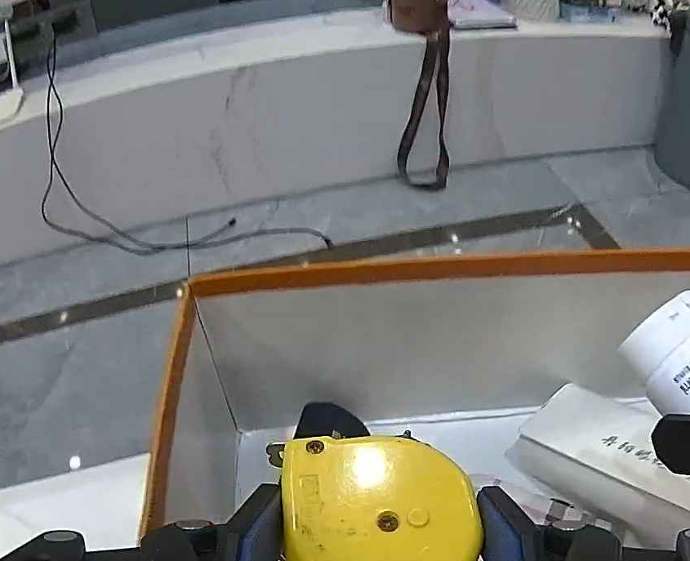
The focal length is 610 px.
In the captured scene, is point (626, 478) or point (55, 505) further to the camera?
point (55, 505)

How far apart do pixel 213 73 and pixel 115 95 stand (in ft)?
0.594

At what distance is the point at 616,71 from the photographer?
3.953ft

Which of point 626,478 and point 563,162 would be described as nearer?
point 626,478

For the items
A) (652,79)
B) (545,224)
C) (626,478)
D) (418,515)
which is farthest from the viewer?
(652,79)

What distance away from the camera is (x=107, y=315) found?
3.301 feet

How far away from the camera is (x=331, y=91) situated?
112.1 cm

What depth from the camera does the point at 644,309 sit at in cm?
27.7

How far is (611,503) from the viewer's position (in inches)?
9.70

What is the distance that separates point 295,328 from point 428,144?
1.018 metres

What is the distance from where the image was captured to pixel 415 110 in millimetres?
1179

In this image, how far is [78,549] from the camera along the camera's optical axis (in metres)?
0.086

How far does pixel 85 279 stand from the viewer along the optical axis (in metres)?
1.090

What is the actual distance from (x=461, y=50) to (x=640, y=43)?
429 mm

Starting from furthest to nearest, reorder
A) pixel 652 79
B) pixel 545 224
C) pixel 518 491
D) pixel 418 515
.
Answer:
pixel 652 79, pixel 545 224, pixel 518 491, pixel 418 515

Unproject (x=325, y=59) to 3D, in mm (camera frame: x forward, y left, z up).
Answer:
(1077, 40, 410)

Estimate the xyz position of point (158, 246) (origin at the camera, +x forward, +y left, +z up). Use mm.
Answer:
(1144, 361, 72)

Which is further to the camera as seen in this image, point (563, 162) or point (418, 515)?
point (563, 162)

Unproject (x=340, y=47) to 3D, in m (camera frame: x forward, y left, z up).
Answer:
(1.079, 0.014, 0.434)

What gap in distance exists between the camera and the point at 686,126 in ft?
3.832

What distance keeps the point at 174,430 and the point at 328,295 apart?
9.1 centimetres

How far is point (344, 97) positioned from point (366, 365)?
921 mm

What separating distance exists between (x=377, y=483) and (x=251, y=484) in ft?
0.610
